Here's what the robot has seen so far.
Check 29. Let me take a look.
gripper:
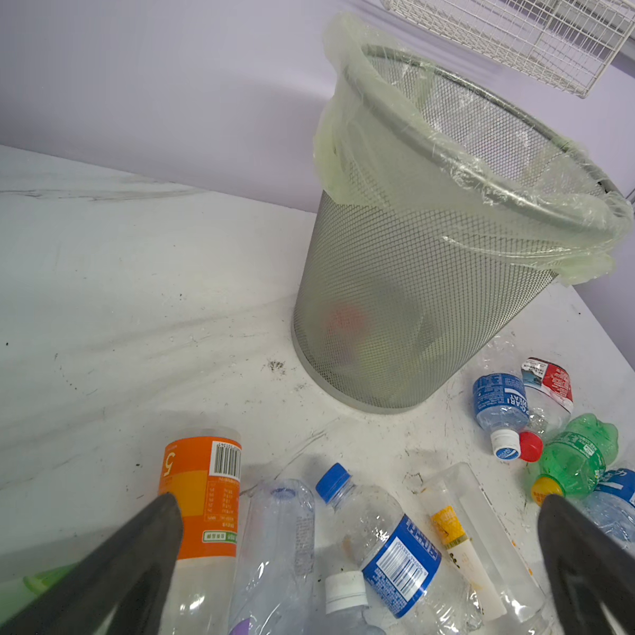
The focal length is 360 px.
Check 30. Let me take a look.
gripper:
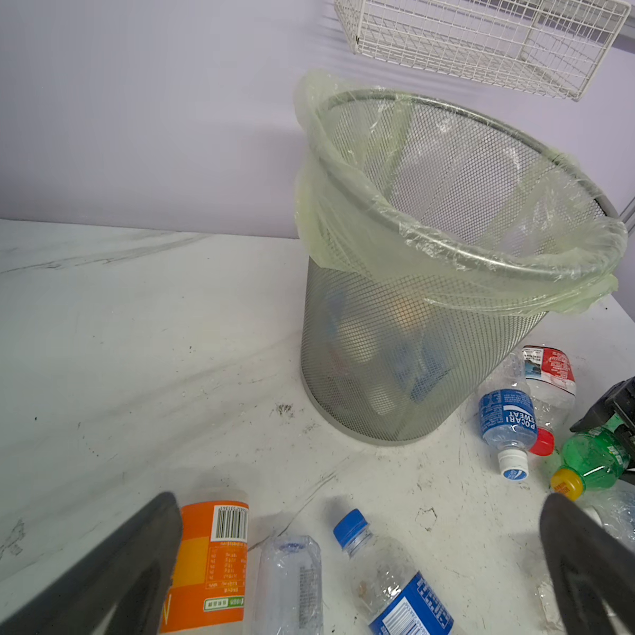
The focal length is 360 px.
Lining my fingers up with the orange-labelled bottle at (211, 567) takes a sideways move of 4.5 in to the left.
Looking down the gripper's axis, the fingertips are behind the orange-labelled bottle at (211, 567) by 3.7 in.
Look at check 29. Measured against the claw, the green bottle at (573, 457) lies right.
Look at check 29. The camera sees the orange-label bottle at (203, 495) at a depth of 10.0 in.
